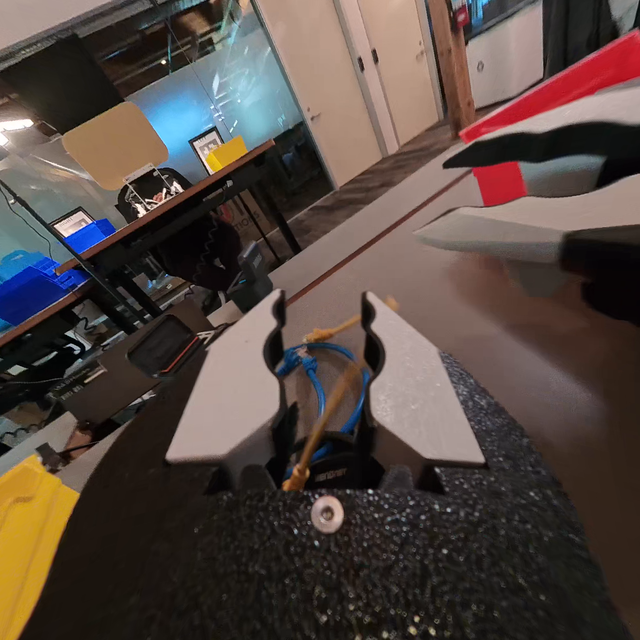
Out of the spot at x=244, y=448 and the spot at x=253, y=58, closest to the camera is the spot at x=244, y=448.
Checking the spot at x=515, y=154 against the spot at x=310, y=195, the one with less depth is the spot at x=515, y=154.
The camera is separated from the spot at x=24, y=372 by 6.3 ft.
Of the spot at x=336, y=355 and the spot at x=314, y=175, the one farther from the camera is the spot at x=314, y=175.
